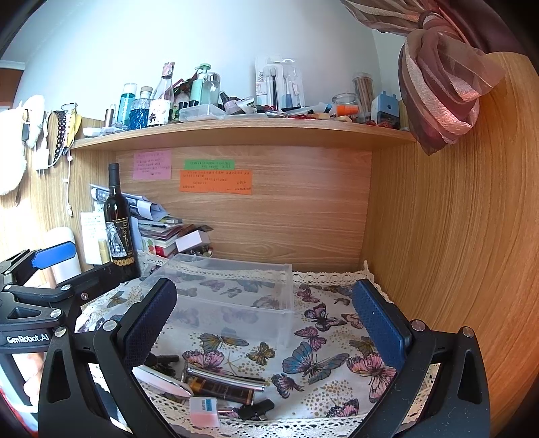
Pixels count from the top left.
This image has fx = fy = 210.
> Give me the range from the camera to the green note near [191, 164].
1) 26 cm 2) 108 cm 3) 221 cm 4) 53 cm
4
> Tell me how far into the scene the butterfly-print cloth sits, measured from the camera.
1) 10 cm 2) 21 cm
2
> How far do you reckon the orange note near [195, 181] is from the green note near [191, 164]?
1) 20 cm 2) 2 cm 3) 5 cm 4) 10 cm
3
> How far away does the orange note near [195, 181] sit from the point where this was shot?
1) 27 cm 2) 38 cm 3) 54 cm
3
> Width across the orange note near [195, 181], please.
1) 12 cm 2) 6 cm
2
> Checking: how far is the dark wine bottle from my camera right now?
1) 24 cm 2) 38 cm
2
